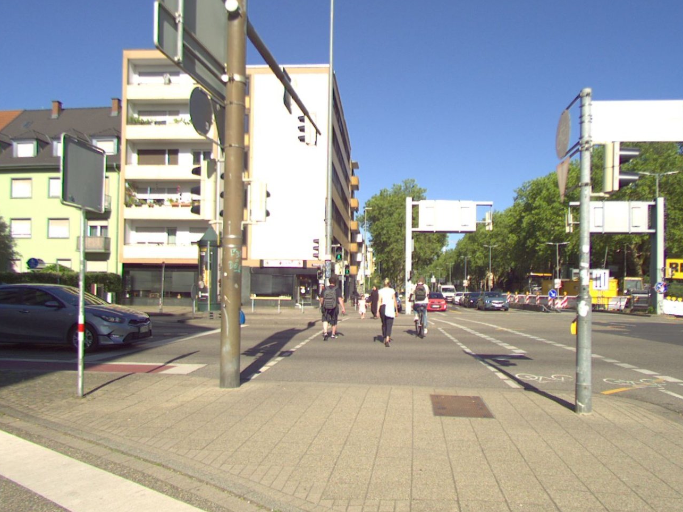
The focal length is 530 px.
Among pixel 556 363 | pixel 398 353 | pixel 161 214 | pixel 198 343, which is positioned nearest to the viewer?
pixel 556 363

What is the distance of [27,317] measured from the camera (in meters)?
11.3

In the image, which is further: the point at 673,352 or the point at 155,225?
the point at 155,225

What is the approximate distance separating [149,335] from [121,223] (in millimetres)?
28391

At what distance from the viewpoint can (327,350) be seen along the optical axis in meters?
11.8

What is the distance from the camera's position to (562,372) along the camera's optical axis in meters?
8.84

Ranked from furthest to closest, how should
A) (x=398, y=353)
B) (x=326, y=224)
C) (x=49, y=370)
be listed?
(x=326, y=224) > (x=398, y=353) > (x=49, y=370)

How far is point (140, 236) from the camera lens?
39447mm

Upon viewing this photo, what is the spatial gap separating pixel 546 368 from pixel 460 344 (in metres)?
3.97

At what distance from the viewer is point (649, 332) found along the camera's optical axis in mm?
17843

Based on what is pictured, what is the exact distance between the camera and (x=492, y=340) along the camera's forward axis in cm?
1440

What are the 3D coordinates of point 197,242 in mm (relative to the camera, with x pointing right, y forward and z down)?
(-10578, 38984, -960)

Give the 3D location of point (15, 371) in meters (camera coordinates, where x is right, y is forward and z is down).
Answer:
(-5.11, 8.26, 1.76)

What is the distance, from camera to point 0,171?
132 feet

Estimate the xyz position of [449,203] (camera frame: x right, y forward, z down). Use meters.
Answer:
(6.80, 33.63, -3.19)

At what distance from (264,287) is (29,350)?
93.5ft

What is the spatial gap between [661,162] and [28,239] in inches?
2338

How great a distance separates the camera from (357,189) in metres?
70.4

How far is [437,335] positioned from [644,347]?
214 inches

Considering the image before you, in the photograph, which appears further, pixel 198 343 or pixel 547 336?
pixel 547 336

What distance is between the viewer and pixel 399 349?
12.2 m

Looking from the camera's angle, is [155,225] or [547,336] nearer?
[547,336]

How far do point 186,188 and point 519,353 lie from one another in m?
32.4
